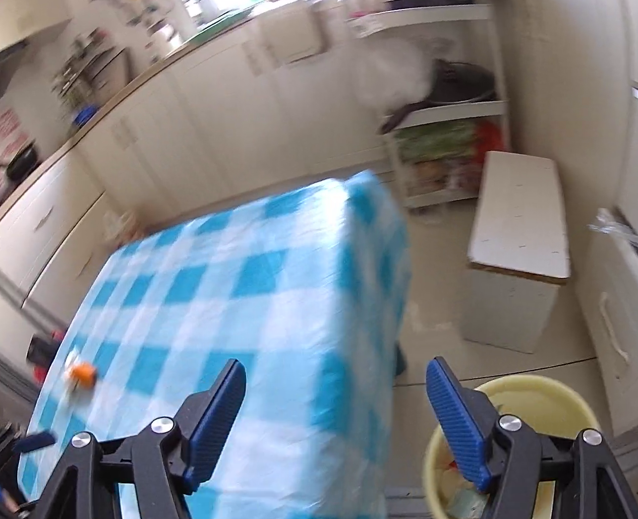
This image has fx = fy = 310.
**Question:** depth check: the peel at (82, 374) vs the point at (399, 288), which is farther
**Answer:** the point at (399, 288)

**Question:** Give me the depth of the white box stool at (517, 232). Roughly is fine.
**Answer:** 0.42 m

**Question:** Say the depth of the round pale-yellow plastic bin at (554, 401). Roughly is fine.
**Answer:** 0.26 m

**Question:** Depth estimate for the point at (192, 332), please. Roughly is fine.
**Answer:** 0.27 m

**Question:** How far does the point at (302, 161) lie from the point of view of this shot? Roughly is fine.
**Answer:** 1.14 m

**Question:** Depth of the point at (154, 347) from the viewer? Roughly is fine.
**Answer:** 0.28 m

